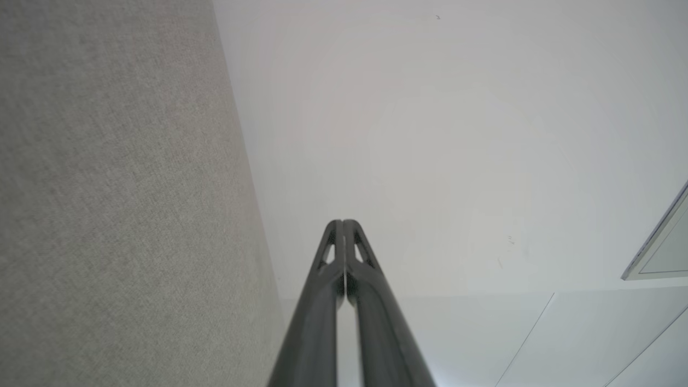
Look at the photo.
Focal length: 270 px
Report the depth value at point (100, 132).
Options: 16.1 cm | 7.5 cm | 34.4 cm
16.1 cm
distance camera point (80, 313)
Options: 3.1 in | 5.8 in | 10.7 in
5.8 in
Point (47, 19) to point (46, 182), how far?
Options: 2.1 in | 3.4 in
3.4 in
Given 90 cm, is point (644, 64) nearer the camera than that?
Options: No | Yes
Yes
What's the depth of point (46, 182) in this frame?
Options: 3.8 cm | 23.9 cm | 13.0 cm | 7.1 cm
13.0 cm
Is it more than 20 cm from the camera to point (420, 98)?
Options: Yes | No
Yes
